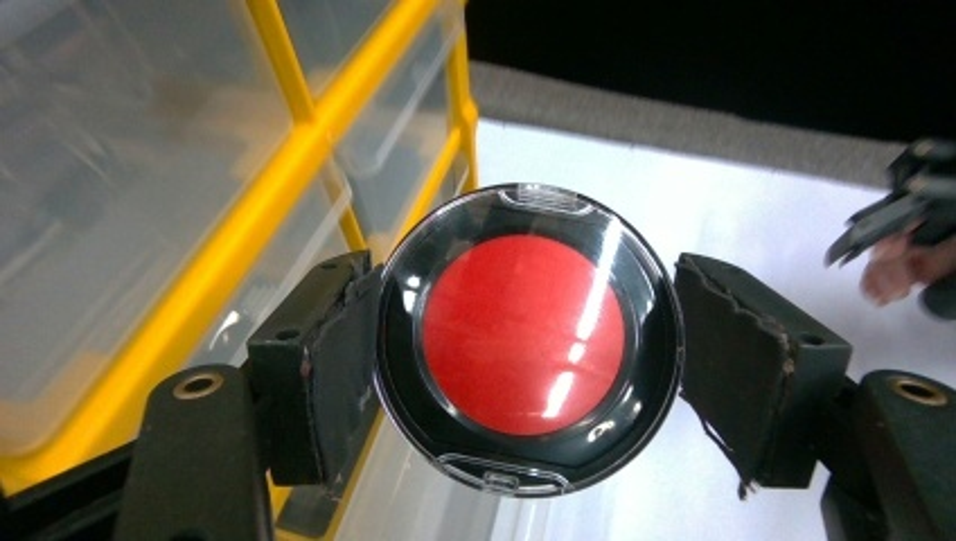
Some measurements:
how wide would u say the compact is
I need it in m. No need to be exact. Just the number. 0.05
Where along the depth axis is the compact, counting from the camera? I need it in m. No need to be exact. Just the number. 0.09
